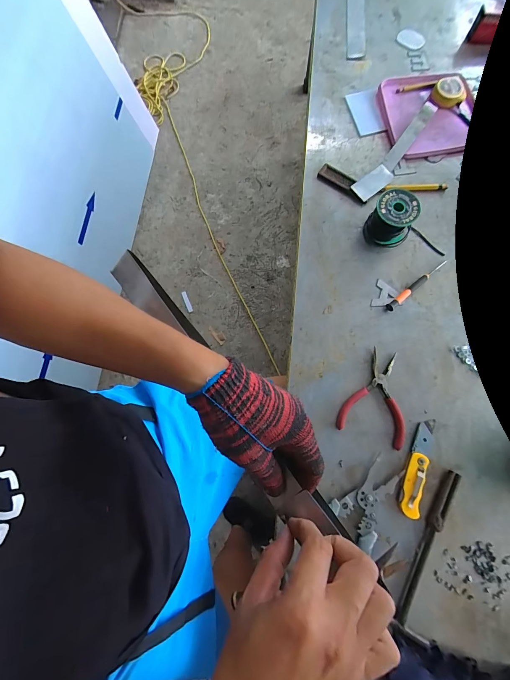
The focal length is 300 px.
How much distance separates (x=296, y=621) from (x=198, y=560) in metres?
0.333

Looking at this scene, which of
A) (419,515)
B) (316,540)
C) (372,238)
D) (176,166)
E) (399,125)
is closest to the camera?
(316,540)

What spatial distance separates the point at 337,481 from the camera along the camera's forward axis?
0.455 meters

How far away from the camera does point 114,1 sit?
1.653 meters

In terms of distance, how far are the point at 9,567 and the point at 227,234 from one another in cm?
136.7

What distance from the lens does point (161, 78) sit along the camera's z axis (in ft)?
5.294

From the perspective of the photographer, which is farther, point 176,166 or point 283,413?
point 176,166

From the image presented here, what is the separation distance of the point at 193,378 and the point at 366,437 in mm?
349

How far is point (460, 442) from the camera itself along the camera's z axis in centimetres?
46.2

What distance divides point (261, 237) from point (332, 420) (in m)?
1.114

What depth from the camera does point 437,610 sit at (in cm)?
41.1

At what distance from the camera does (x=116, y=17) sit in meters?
1.707

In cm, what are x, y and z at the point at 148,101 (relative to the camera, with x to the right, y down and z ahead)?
(-56.9, -127.7, 159.2)

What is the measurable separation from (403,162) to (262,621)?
0.724 meters

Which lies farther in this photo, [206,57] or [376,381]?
[206,57]

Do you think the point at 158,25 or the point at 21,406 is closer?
the point at 21,406

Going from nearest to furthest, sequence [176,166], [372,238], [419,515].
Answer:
[419,515] → [372,238] → [176,166]

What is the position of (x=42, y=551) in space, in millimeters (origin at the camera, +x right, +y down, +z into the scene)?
(-174, 173, 243)

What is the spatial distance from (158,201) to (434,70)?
118.0 cm

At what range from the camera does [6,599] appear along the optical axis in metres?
0.214

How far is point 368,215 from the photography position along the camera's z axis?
563mm

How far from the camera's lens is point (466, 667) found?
389mm

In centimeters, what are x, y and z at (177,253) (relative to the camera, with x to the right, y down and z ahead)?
(-35.8, -40.1, 137.9)
